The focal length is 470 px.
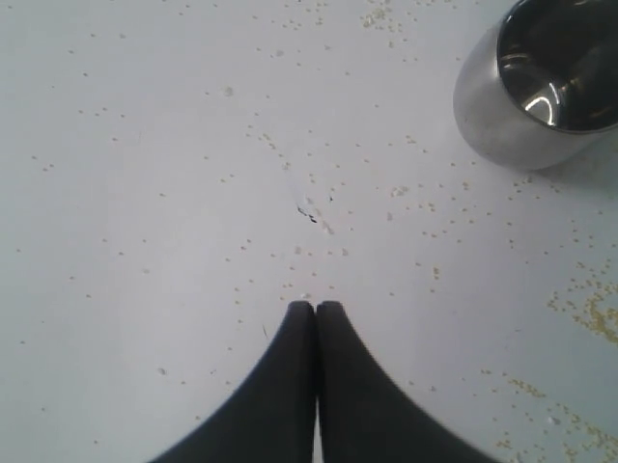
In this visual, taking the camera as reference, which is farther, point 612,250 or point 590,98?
point 612,250

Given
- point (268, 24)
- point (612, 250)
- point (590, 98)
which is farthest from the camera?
point (268, 24)

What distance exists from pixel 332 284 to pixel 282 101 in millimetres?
111

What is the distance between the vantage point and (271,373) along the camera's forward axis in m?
0.083

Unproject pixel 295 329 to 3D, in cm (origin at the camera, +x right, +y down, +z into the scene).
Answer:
(-0.2, 2.5, 9.9)

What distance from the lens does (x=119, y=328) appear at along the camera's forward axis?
0.883 ft

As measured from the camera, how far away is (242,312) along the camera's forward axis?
0.267m

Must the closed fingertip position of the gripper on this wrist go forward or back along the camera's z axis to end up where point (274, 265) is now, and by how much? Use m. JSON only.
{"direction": "forward", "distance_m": 0.150}

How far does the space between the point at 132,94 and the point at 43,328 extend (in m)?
0.144

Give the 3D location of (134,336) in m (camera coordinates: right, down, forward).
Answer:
(-0.097, 0.071, 0.268)

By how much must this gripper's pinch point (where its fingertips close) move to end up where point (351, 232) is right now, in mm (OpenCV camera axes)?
(24, -19, 151)

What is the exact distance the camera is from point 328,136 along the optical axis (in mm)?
279

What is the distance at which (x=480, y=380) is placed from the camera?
0.256 m

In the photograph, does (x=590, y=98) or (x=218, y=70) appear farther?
(x=218, y=70)

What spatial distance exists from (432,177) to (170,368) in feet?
0.598

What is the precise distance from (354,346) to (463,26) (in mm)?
248

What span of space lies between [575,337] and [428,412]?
0.089m

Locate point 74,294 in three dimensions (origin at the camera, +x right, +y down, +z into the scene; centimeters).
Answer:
(-13.2, 4.8, 27.3)

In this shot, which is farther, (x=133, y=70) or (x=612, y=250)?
(x=133, y=70)

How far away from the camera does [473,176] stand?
0.271 metres

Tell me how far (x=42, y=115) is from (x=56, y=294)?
107 mm

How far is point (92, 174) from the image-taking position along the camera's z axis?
28.2cm

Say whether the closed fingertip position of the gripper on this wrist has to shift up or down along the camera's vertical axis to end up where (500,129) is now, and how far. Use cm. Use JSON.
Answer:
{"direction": "up", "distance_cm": 6.8}

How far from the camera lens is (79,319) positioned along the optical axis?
10.66 inches

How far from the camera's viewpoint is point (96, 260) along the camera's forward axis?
10.81 inches

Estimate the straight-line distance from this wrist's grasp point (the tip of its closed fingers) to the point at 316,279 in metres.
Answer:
0.148

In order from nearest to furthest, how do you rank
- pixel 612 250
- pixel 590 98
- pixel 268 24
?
pixel 590 98 → pixel 612 250 → pixel 268 24
